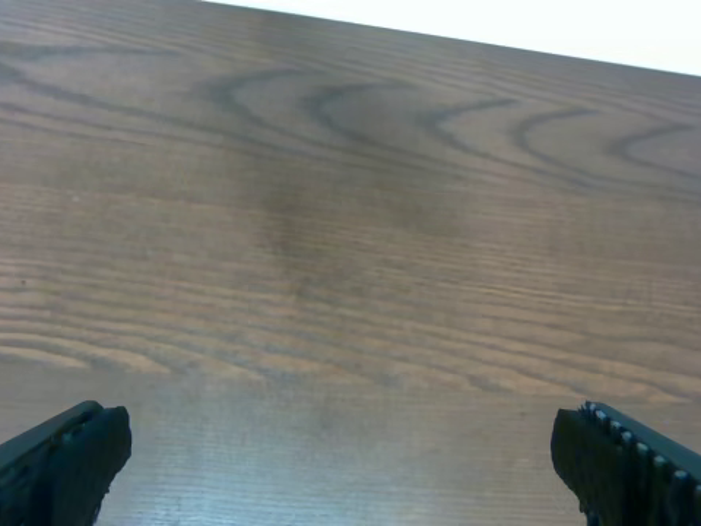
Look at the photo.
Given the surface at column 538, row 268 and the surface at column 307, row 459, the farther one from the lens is the surface at column 538, row 268.
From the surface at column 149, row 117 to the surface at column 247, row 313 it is 198 mm.
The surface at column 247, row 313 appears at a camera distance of 388 mm.
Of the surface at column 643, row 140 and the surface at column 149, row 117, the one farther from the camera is the surface at column 643, row 140.
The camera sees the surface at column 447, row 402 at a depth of 393 mm.
